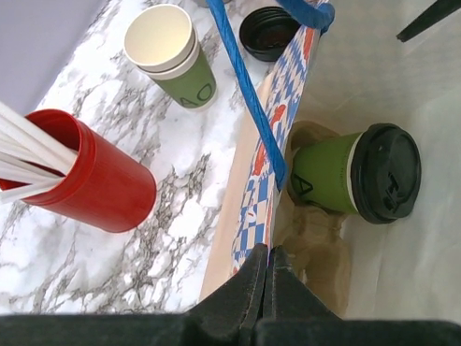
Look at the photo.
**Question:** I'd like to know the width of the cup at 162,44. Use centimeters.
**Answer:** It measures about 7.3 centimeters.

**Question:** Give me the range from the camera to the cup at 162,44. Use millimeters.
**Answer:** Around 431 millimeters.

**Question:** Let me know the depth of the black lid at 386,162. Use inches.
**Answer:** It's about 11.8 inches away.

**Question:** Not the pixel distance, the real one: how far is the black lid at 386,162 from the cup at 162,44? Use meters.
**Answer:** Around 0.307 meters, point to point.

